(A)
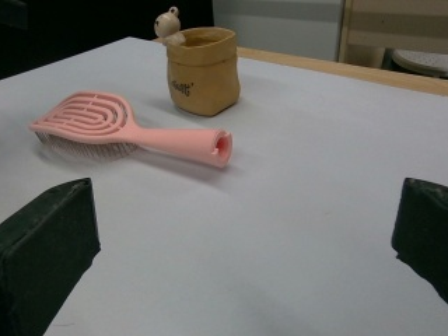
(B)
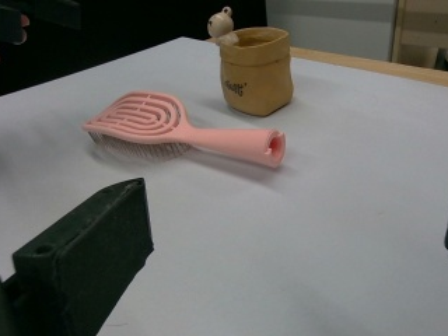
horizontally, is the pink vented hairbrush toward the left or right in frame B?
left

